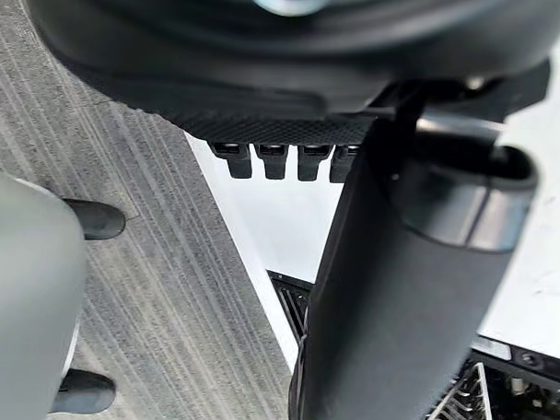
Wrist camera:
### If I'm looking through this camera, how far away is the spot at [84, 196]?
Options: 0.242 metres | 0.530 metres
0.530 metres

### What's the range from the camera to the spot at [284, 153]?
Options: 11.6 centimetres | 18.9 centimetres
11.6 centimetres

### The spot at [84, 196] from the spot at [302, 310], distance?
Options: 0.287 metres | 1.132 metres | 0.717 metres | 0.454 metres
0.454 metres

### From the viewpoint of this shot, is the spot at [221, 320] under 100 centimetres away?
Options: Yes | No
Yes

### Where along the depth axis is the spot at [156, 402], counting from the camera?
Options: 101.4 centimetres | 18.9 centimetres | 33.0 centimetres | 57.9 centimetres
57.9 centimetres

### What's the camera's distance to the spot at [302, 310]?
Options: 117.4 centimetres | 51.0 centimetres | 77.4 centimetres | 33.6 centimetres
51.0 centimetres

